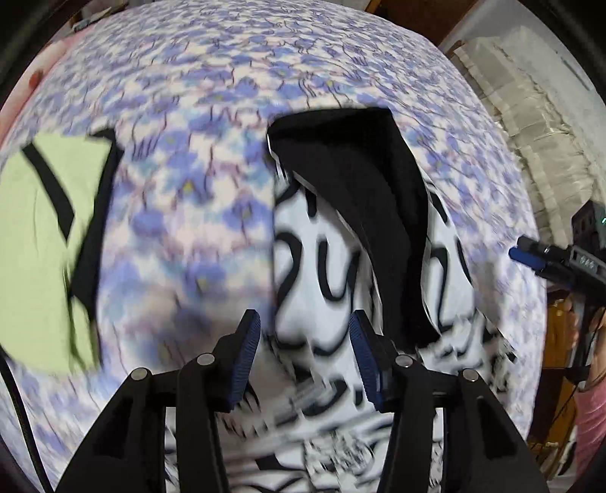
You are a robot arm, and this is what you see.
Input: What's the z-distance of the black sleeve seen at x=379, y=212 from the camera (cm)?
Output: 21.8 cm, roughly.
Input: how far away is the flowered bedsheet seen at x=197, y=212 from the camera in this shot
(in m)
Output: Approximately 0.214 m.
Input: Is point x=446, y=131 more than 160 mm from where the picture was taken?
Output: Yep
